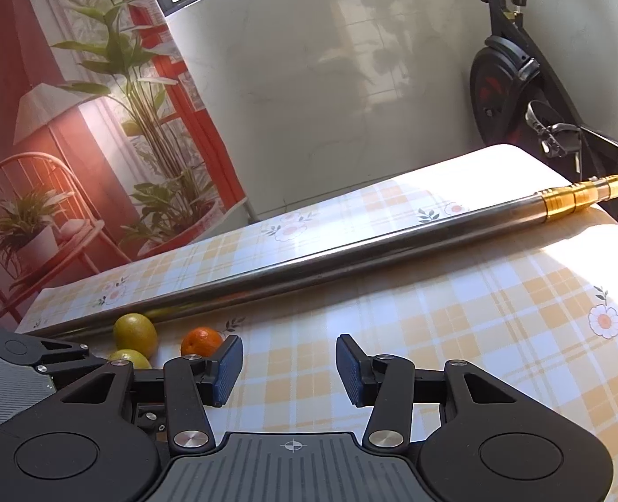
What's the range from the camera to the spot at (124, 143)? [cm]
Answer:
87.0 cm
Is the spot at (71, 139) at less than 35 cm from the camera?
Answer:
No
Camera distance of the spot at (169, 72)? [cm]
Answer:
90.1 cm
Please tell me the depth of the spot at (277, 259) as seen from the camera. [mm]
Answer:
354 mm
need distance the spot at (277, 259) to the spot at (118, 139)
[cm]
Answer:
81.7 cm
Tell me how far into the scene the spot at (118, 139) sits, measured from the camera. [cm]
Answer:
85.2 cm
